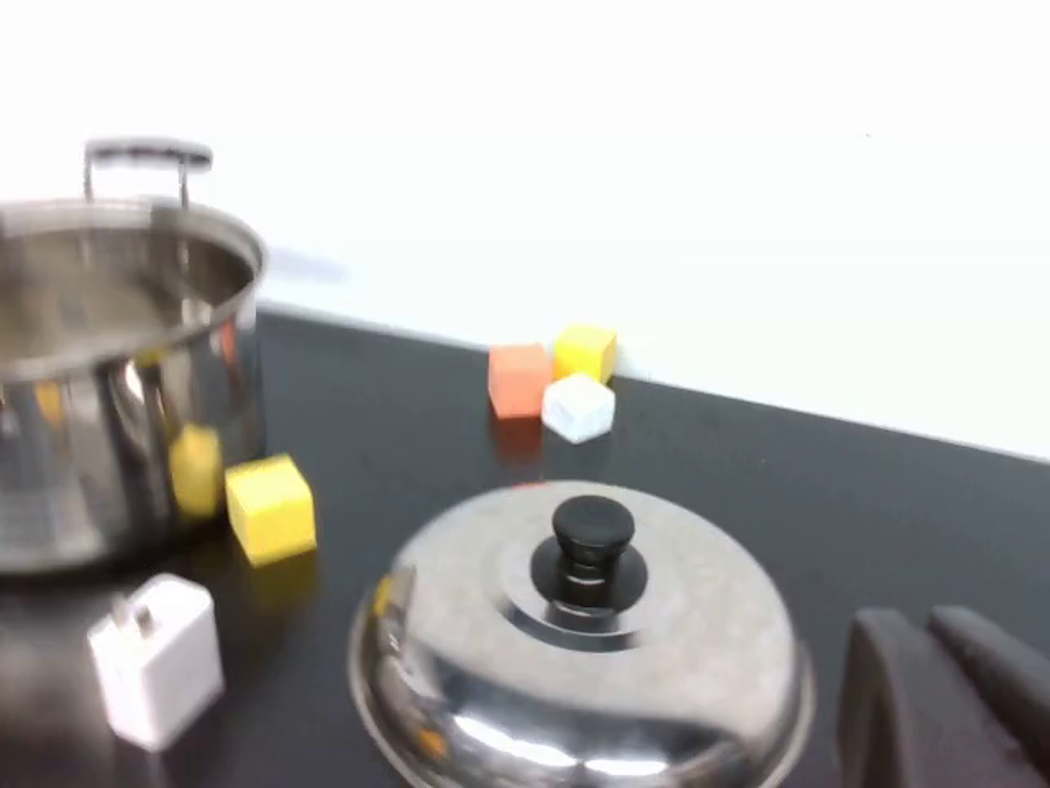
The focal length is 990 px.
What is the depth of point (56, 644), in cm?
46.5
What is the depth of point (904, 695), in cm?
9.4
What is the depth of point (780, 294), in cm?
67.1
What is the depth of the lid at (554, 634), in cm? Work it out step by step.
Actual size ≈ 20.7 cm
Opposite edges: (351, 634), (793, 634)
Size in the image = 793 − 351 = 442 px
Distance from the camera = focal length × actual size / size in the image = 990 × 20.7 / 442 = 46.4 cm
